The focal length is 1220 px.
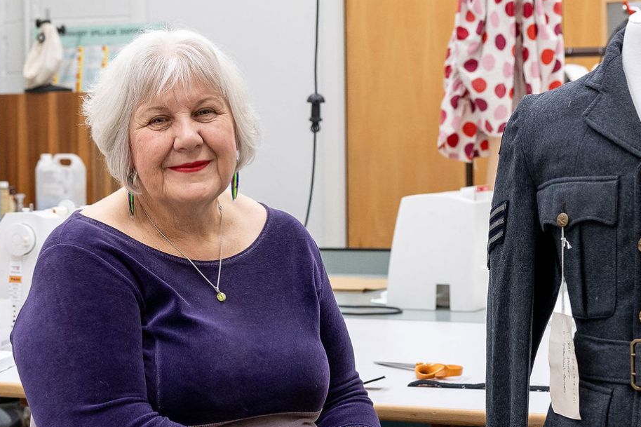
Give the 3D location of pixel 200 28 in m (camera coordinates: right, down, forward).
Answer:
(-0.58, -0.90, 5.92)

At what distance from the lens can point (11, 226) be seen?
2638 mm

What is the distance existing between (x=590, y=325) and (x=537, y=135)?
251 millimetres

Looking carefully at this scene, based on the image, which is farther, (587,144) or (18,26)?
(18,26)

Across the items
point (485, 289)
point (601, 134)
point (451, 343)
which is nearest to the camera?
point (601, 134)

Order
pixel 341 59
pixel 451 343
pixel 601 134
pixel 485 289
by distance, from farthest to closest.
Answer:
pixel 341 59 → pixel 485 289 → pixel 451 343 → pixel 601 134

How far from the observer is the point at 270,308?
1696mm

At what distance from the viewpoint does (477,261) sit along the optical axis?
3098 millimetres

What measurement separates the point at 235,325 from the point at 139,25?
453 centimetres

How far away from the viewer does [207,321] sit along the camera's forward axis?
1.63 meters

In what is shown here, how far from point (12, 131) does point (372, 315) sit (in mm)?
3013

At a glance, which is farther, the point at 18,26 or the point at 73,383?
the point at 18,26

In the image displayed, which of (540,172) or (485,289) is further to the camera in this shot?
(485,289)

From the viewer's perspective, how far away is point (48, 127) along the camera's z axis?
5.54 meters

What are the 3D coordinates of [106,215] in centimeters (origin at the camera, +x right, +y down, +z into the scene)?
(-30, 0, 170)

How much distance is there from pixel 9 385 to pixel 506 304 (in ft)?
3.56

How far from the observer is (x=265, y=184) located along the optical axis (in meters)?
5.87

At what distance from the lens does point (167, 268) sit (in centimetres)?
165

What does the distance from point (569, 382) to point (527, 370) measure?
0.29 feet

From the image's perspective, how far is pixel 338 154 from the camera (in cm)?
572

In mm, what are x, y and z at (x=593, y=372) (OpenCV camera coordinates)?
(335, 195, 1505)

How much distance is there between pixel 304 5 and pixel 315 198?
91 centimetres

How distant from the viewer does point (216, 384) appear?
5.23ft
